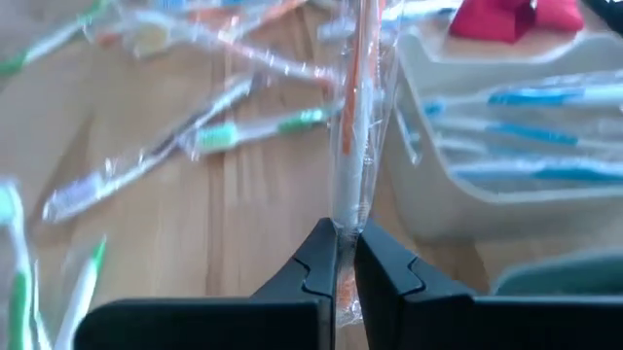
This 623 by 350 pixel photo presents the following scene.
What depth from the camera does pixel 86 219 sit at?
204 millimetres

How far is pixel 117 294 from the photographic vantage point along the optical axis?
0.599 ft

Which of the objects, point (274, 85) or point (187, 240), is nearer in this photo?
point (187, 240)

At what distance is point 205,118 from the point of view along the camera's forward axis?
0.257 m

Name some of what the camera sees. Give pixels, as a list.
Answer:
- orange handle (350, 117)

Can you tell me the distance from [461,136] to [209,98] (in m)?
0.212

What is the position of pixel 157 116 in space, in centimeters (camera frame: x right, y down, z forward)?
(-13.1, -4.8, 25.6)

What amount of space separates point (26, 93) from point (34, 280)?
6.48 inches

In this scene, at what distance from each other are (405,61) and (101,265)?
24.8 centimetres

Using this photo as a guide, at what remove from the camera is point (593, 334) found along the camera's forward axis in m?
0.035

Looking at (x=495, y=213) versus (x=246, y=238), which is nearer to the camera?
(x=495, y=213)

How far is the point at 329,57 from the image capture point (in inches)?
12.54

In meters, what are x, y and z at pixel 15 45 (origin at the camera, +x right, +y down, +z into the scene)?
(-0.271, -0.116, 0.281)

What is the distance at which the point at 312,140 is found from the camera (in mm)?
261

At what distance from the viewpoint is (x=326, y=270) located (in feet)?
0.221

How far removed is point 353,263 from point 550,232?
0.640 feet

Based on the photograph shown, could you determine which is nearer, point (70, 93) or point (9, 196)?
point (9, 196)

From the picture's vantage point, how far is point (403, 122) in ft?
0.630
